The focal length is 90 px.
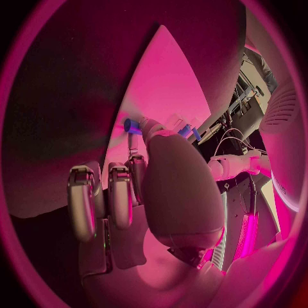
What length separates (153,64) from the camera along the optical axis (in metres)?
0.065

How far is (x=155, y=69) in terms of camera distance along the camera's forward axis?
0.070m

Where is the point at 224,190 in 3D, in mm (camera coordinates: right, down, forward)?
(2454, 997, 2184)

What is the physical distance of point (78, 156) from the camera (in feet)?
0.341

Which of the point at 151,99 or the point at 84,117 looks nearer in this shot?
the point at 84,117

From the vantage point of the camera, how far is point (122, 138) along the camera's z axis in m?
0.131

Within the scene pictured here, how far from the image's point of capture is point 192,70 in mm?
93

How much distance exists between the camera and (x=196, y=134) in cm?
28.1

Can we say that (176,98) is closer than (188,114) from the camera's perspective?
Yes

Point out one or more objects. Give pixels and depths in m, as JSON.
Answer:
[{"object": "board", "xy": [160, 83], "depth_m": 0.088}]

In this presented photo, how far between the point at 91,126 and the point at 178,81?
0.393 feet

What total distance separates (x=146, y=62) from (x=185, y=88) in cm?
8.1

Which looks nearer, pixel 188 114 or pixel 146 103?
pixel 146 103

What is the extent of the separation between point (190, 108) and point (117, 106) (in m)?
0.164

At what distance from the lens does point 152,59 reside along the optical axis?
0.061 meters

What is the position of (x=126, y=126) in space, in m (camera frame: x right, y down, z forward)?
(-0.032, -0.028, 0.106)

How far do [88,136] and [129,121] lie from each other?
0.056 meters

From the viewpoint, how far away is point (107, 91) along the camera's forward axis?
6.8 centimetres
